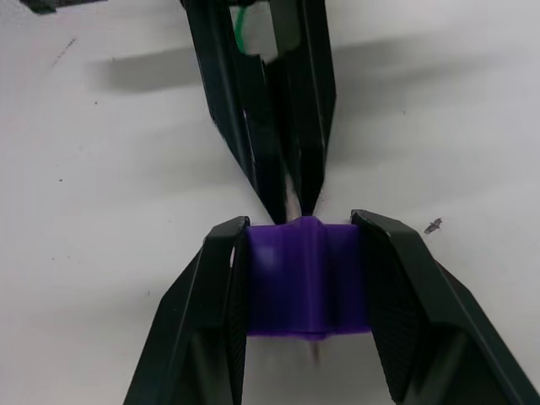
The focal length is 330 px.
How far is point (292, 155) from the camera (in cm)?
9.1
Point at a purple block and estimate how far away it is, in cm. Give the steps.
Location: (303, 281)
Endpoints: (308, 216), (308, 339)
Size in pixels = 339 - 216 = 123 px
Actual size ~ 2.9 cm
Distance from the camera = focal length * actual size / size in pixels = 330 * 2.9 / 123 = 7.8 cm
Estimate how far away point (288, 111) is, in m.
0.086
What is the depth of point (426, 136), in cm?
11.2
